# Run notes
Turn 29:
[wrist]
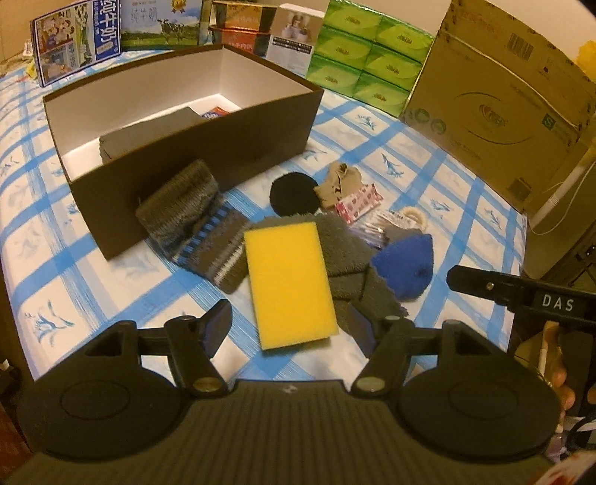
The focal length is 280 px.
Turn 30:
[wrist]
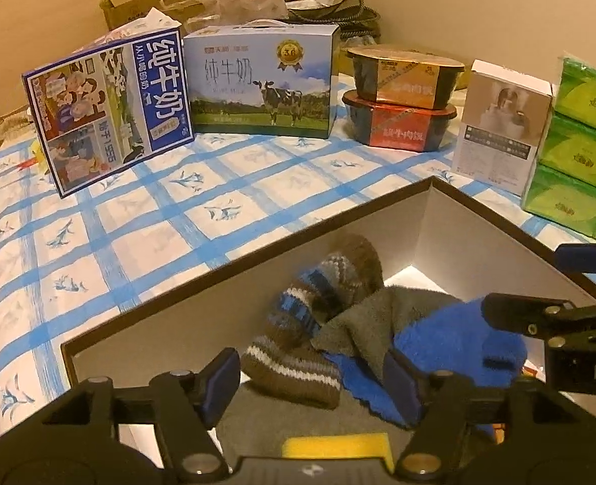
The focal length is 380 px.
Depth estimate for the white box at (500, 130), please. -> 507 millimetres
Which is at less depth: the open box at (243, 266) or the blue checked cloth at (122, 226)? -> The open box
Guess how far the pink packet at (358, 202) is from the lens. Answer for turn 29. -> 375 millimetres
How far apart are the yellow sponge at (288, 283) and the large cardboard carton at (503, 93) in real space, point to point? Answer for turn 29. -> 602 millimetres
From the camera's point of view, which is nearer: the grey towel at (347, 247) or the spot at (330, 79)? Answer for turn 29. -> The grey towel at (347, 247)
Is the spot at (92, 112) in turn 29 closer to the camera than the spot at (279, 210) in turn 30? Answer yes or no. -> Yes
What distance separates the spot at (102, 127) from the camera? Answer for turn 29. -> 359 millimetres
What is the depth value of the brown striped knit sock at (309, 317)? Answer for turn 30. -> 290 millimetres
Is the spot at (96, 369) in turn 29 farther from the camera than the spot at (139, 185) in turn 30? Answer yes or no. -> No
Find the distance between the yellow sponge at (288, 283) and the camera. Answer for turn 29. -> 242 millimetres
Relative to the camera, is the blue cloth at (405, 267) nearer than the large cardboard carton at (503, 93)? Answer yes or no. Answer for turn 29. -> Yes
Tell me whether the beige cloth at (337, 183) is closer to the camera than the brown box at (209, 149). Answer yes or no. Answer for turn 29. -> No
